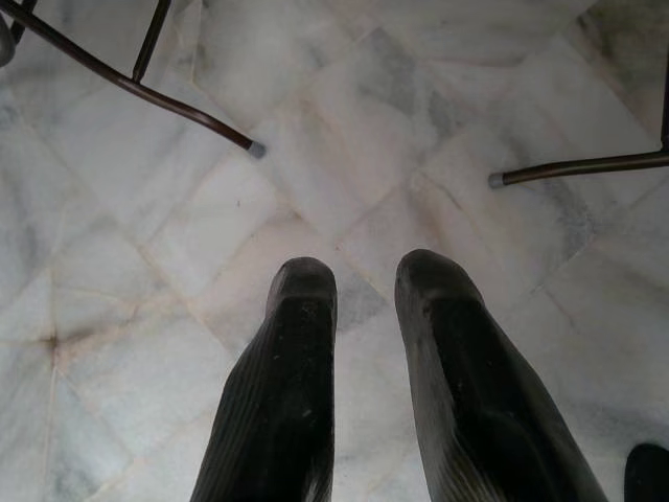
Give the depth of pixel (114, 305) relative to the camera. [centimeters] about 75.9 centimeters
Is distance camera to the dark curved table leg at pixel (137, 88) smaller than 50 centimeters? no
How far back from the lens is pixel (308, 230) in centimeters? about 74.6 centimeters
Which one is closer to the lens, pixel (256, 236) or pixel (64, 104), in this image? pixel (256, 236)
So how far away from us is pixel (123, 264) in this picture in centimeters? about 77.7 centimeters
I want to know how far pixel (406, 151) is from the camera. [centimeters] about 77.4 centimeters
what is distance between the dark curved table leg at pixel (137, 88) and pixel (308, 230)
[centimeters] about 36.8 centimeters
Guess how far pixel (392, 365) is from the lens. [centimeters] about 67.6 centimeters
